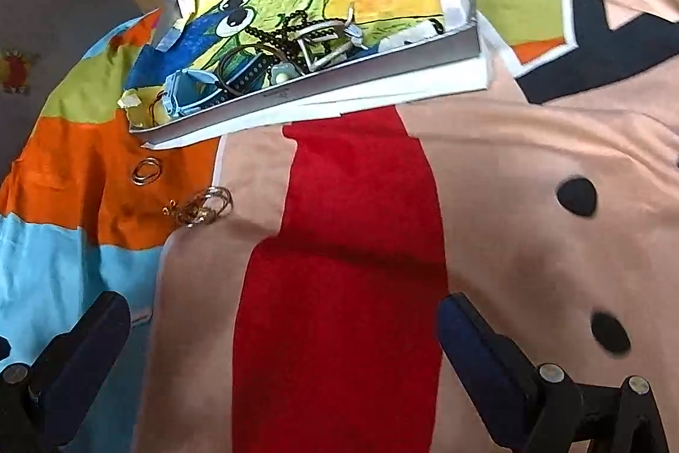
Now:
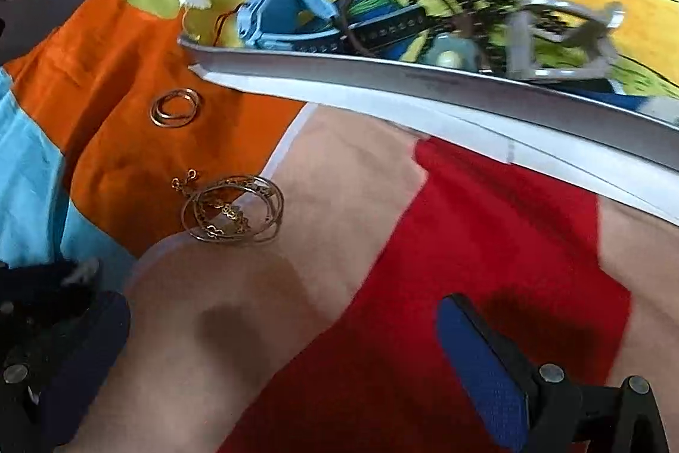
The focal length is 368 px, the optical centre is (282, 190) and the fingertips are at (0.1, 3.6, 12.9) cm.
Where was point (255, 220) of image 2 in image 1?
[218, 207]
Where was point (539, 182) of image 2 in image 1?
[359, 115]
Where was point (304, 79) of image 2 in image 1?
[214, 123]
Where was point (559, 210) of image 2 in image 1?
[376, 123]
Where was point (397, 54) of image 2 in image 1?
[259, 86]
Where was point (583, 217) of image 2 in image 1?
[392, 120]
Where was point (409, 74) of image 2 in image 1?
[265, 95]
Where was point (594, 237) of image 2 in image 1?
[400, 126]
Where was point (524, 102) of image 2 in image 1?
[327, 80]
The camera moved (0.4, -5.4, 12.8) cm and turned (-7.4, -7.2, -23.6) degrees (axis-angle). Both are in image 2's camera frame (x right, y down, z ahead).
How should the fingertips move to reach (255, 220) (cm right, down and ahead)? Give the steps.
Same point in image 1: (218, 207)
Lens distortion: small
With the camera's turn undone = (218, 207) rotated by (7.4, 7.2, 23.6) degrees = (272, 143)
Disparity in y = 143 - 220 = -77 px
Pixels from centre = 143 - 190 = -47 px
Depth = (focal length * move down - pixels from centre * move ahead) / disparity = (368 * (-5.4) - (-47) * 12.8) / (-77) = (-1987.2 - (-601.6)) / (-77) = -1385.6 / (-77) = 18.0 cm
Right of the camera = (x - centre x) * depth / focal length = (255 - 282) * 18.0 / 368 = -1.3 cm
Down from the camera = (y - centre y) * depth / focal length = (220 - 190) * 18.0 / 368 = 1.5 cm
Offset = (right, down, depth) - fingertips = (-1.3, 1.5, 18.0) - (0.1, 3.6, 12.9) = (-1.4, -2.1, 5.1) cm
Between the fingers? no
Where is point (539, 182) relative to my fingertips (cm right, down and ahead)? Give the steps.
Same point in image 1: (359, 115)
Lens distortion: too large to triangulate
Estimated depth ~ 13.6 cm
Right of the camera ~ 11.6 cm
Down from the camera ~ -0.4 cm
Offset = (right, down, depth) - fingertips = (11.6, -0.4, 13.6) - (0.1, 3.6, 12.9) = (11.5, -4.0, 0.7) cm
Between the fingers? no
